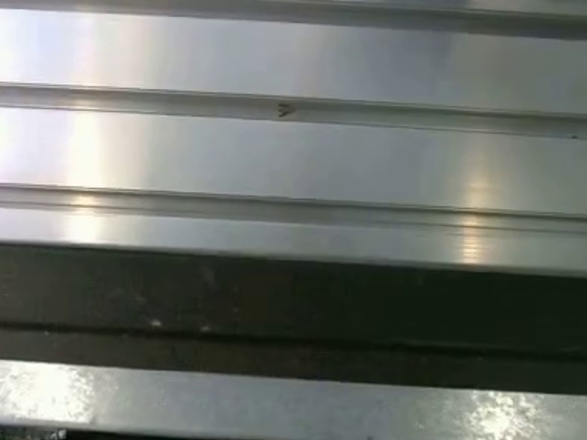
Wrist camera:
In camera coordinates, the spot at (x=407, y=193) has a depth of 9.8 inches.
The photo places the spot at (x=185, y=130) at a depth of 9.6 inches.
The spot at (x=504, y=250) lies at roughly 9.8 inches from the camera.
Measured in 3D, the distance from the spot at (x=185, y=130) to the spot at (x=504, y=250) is 5.3 inches.
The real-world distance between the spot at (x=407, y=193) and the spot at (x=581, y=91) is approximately 3.2 inches.
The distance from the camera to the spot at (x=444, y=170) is 9.9 inches.
